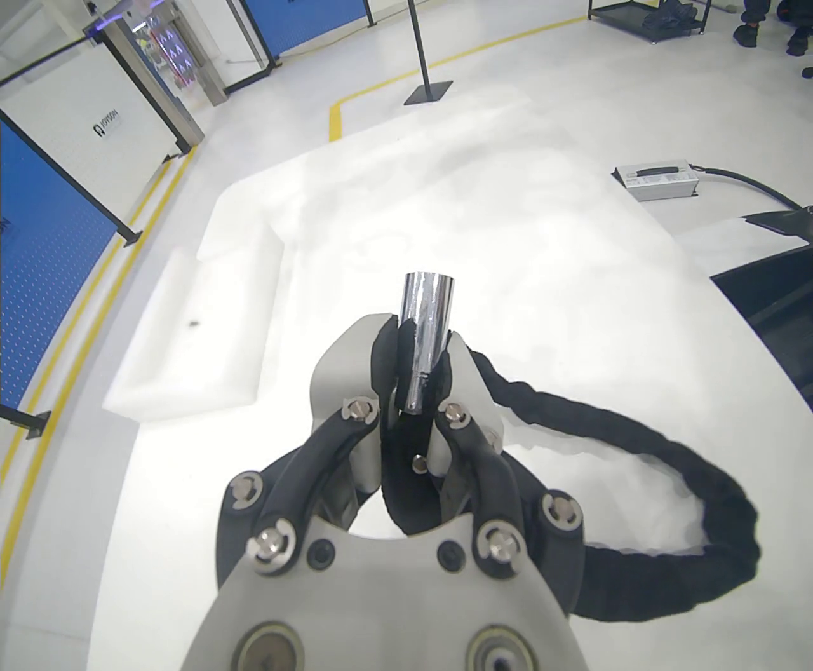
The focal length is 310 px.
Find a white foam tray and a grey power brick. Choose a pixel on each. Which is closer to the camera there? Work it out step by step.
White foam tray: at (189, 337), depth ≈ 37.7 cm
Grey power brick: at (657, 182), depth ≈ 101.3 cm
Depths: 37.7 < 101.3
Closer: white foam tray
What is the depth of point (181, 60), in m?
3.33
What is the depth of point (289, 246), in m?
0.45
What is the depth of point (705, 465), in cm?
17.8
